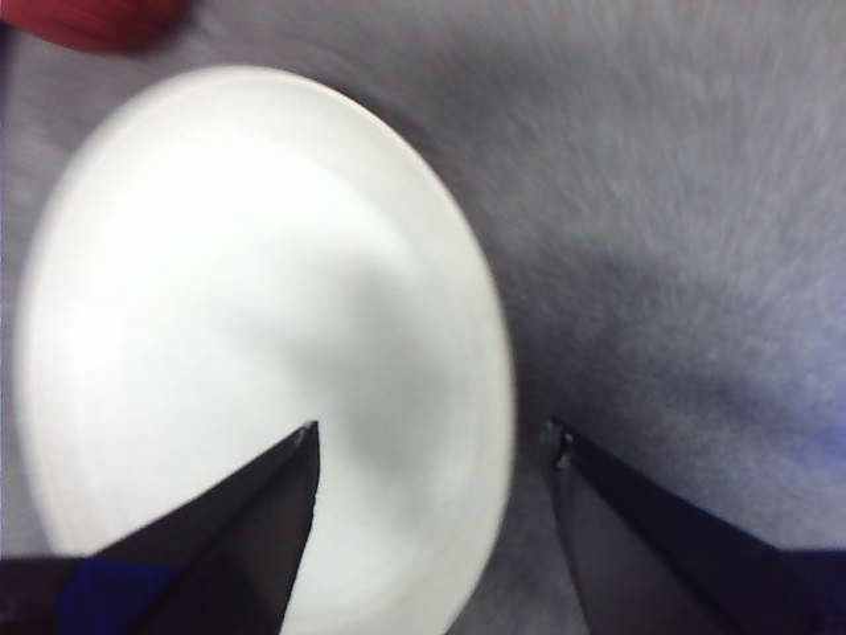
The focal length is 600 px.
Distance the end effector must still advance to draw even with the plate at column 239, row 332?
Approx. 8.3 cm
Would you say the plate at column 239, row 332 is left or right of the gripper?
Left
